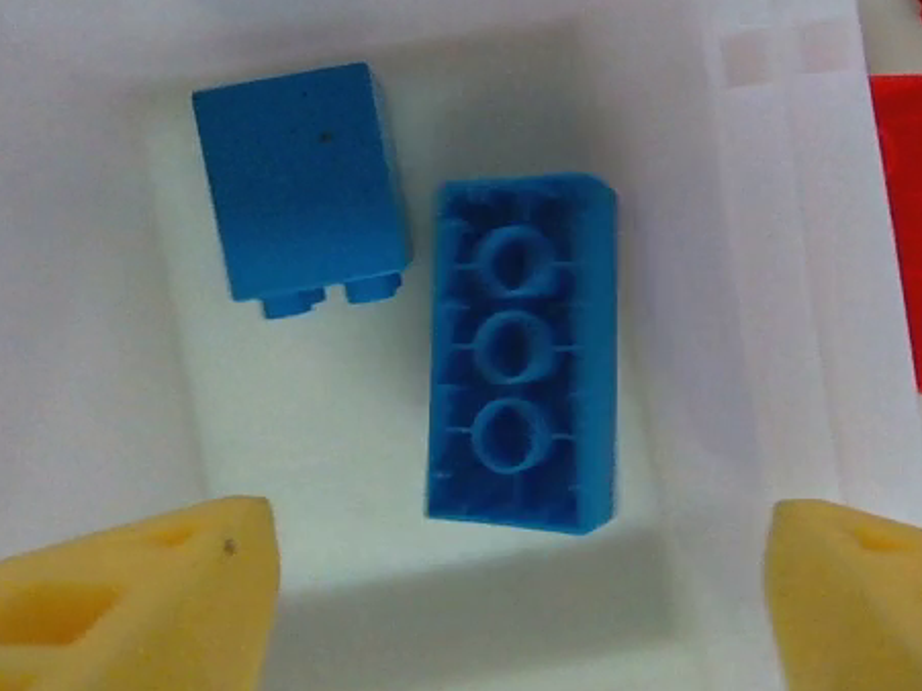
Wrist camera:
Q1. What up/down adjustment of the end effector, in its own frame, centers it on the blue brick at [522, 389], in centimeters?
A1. Shift 2.3 centimetres down.

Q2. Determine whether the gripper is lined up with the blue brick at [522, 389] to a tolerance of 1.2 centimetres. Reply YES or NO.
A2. NO.

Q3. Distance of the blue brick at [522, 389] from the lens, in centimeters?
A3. The depth is 14.7 centimetres.

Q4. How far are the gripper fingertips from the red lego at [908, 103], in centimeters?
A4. Something like 11.5 centimetres.

